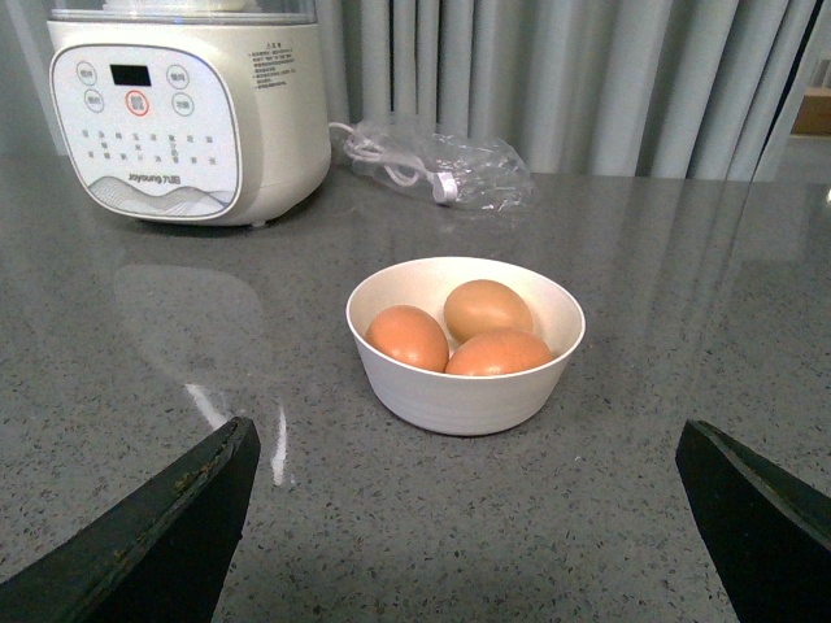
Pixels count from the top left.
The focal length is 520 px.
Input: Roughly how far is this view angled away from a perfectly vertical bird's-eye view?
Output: 60°.
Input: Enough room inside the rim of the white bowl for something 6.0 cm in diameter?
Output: Yes.
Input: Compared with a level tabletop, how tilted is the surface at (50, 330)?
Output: 0°.
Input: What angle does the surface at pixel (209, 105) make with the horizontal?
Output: 90°.
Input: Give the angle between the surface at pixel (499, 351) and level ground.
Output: 10°.
